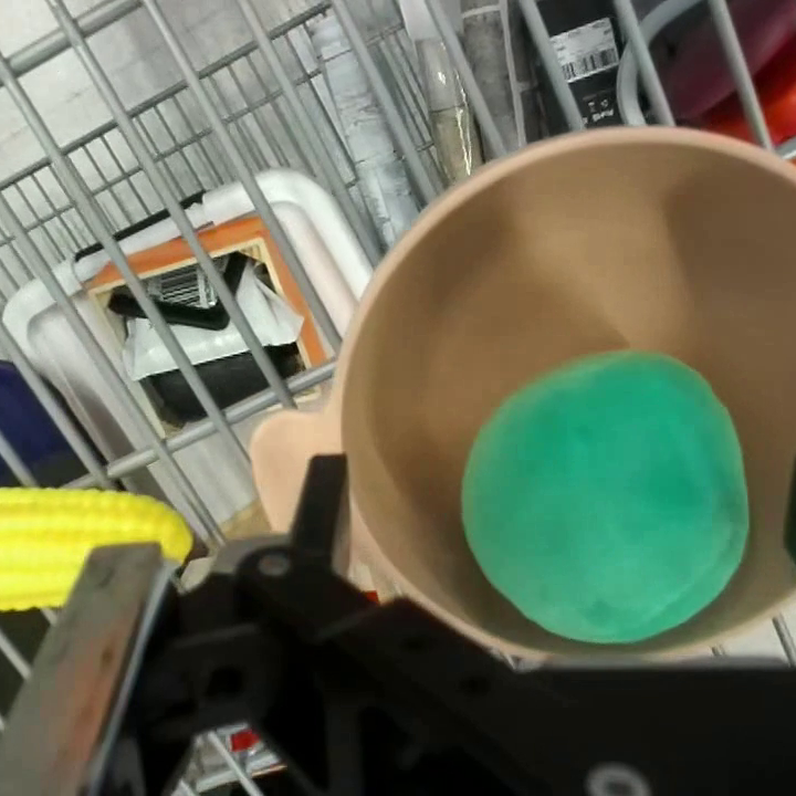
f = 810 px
To fit around the green toy, the fingers should spread 2.7 in.
Measured point to point, the tan-pink bowl at pixel x=638, y=239 and the green toy at pixel x=606, y=498 are 2.4 in apart.
